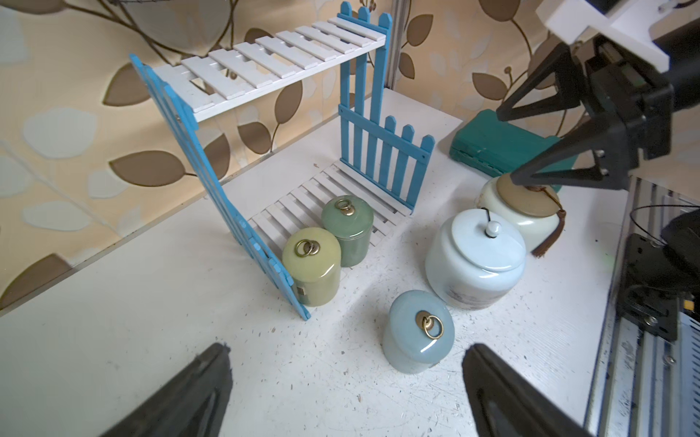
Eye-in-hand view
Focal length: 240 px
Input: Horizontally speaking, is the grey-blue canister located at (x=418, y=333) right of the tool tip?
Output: yes
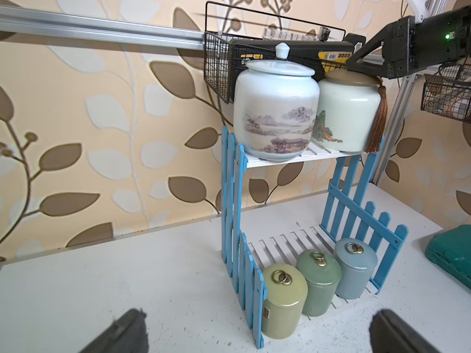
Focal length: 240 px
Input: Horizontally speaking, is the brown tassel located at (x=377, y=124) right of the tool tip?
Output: yes
